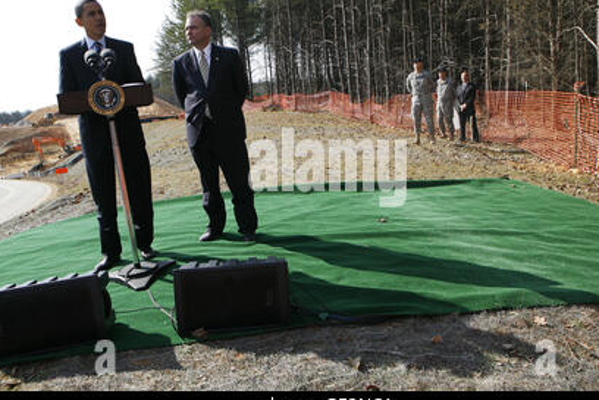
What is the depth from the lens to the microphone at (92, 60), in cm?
331.8
